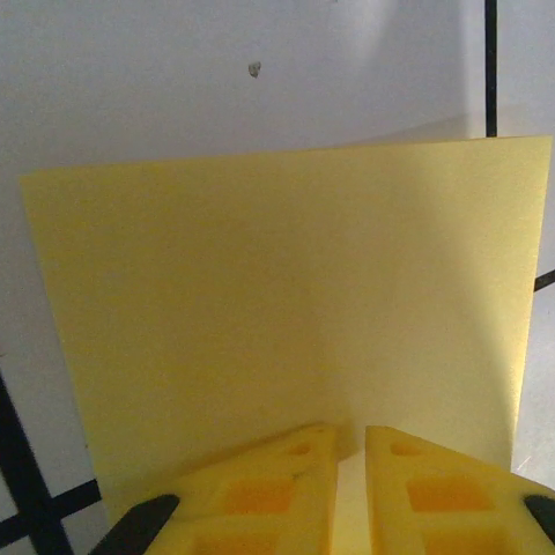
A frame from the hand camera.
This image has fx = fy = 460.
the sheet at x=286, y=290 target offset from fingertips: left by 1.1 cm, up by 3.5 cm, forward by 0.1 cm
